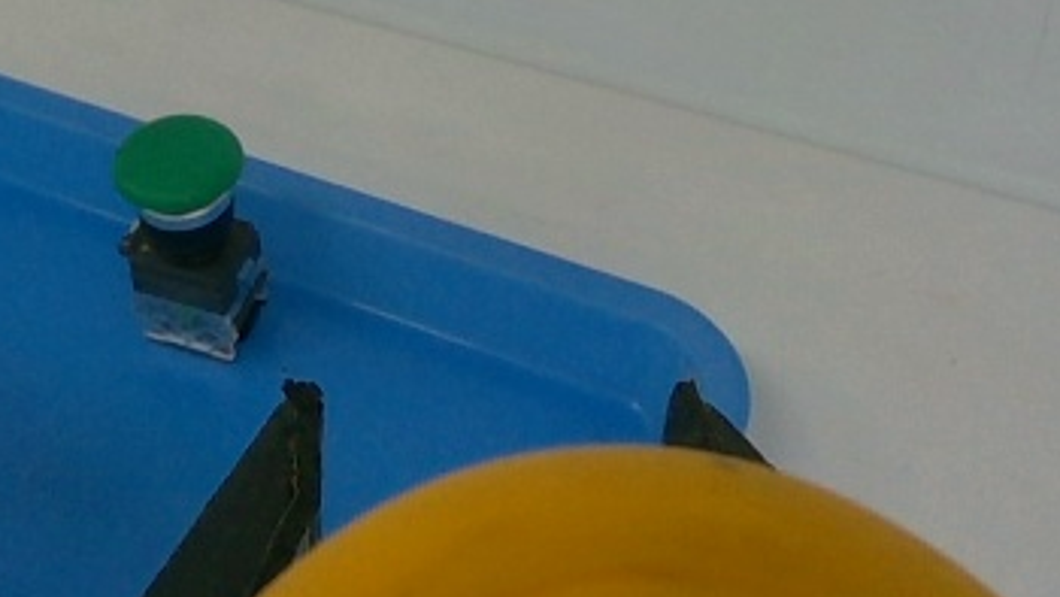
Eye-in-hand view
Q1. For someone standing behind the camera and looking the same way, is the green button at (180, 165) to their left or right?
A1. Left.

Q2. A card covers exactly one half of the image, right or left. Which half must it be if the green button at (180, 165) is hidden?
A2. Left.

